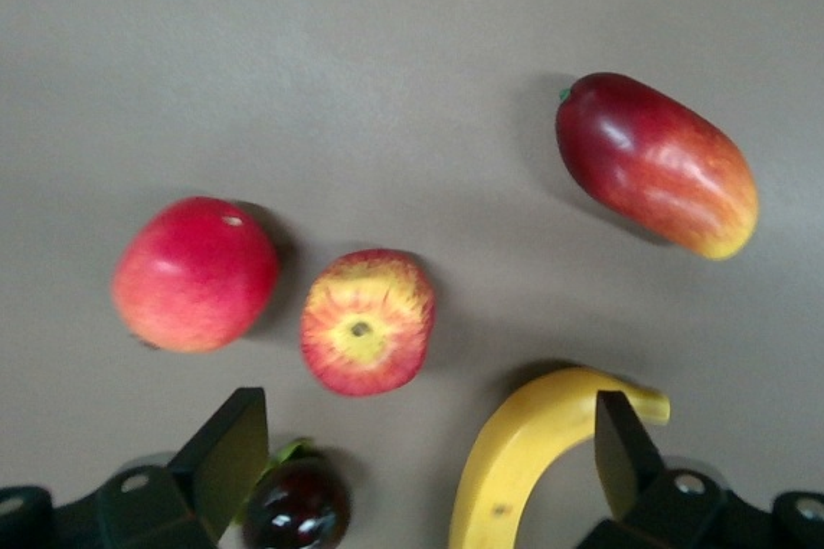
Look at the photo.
Operator: If you stood in front of the camera looking at it, would the red-yellow mango near (657, 163) be on your right?
Robot: no
Operator: If this photo were flipped left-to-right, would the red-yellow mango near (657, 163) appear to the right or left of the small dark fruit near (294, 509)?
Robot: left
Operator: Seen from the reverse side of a transparent slide of this photo, which side of the smooth red round fruit near (196, 275) is the yellow banana near (519, 461) on: right or left?
Robot: left
Operator: If the smooth red round fruit near (196, 275) were spun around to face directly away from the yellow banana near (519, 461), which side of the picture would it be facing, left or right?
Robot: left
